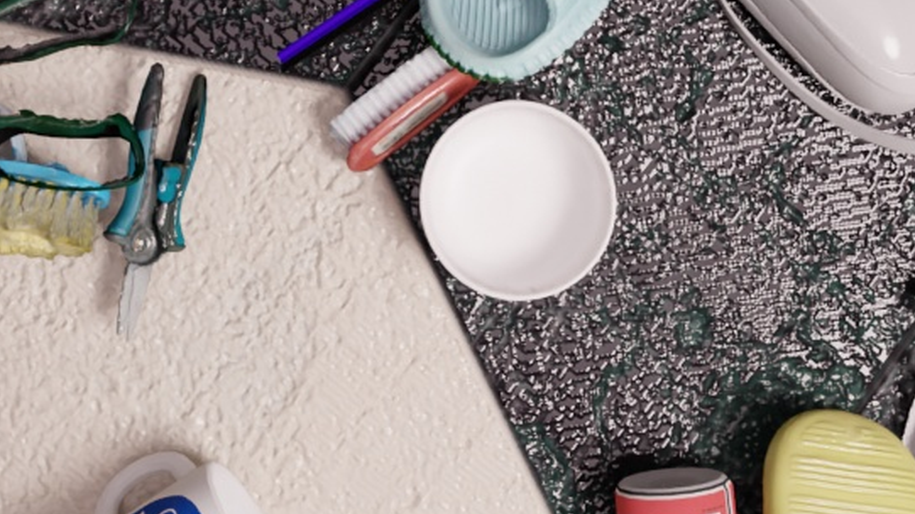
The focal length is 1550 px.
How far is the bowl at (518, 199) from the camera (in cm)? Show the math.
Opposite edges: (518, 99), (518, 301)
Actual size ≈ 10.9 cm
Size in pixels = 301 − 99 = 202 px
Depth = focal length × actual size / size in pixels = 1550 × 10.9 / 202 = 83.6 cm
